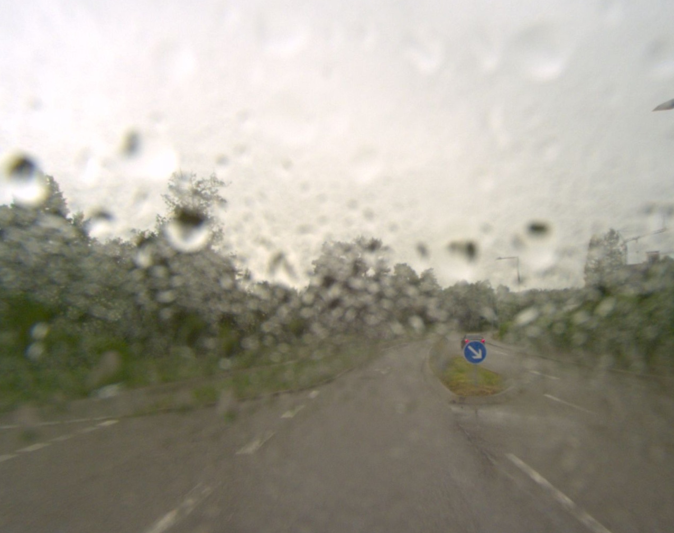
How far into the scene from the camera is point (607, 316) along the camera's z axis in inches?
932

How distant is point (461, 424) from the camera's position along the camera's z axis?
8431 mm

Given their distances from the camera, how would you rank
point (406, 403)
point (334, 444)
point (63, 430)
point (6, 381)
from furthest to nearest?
point (6, 381) > point (406, 403) > point (63, 430) > point (334, 444)

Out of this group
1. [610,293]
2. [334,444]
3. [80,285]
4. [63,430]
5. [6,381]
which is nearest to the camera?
[334,444]

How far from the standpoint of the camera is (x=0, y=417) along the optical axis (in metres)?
10.5

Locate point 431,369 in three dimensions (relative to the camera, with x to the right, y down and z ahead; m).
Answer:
(4.52, 4.90, 22.11)

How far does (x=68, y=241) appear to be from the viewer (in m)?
23.2

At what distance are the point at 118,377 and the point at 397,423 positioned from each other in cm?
1091

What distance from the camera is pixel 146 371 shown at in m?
17.2

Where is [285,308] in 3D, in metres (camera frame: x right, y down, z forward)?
(-6.58, 5.66, 63.09)

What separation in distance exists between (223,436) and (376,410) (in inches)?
148

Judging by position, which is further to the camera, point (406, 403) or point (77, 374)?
point (77, 374)

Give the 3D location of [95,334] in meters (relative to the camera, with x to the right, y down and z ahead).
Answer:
(-10.42, 3.04, 21.27)

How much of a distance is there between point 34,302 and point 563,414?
801 inches

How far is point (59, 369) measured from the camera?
615 inches

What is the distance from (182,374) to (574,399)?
13270 mm

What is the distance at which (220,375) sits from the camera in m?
20.5

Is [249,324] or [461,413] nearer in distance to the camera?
[461,413]

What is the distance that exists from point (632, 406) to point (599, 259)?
2329cm

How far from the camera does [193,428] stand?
9.06 metres

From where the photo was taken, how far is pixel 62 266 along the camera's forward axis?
2544cm

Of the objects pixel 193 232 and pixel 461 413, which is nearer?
pixel 461 413

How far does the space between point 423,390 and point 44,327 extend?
16.2 meters
